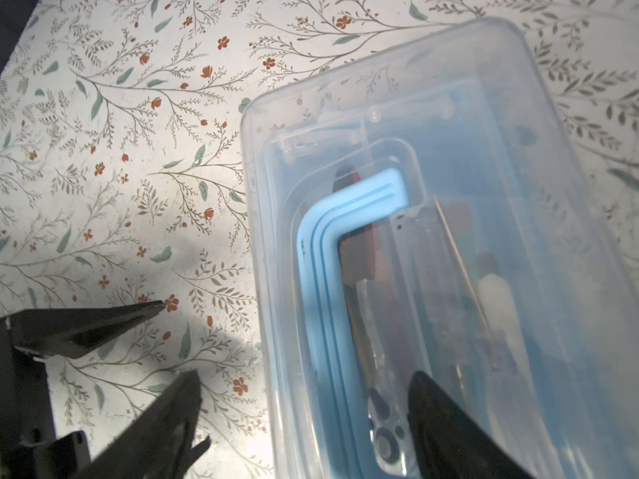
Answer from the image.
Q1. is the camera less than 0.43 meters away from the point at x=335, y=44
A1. yes

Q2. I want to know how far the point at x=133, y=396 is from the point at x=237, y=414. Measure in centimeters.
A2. 11.2 centimeters

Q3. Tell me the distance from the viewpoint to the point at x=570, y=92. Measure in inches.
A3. 9.1 inches

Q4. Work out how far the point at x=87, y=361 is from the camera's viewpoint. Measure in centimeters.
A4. 27.3 centimeters

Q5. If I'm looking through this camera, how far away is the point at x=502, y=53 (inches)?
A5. 9.8 inches

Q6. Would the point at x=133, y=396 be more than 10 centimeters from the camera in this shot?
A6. yes

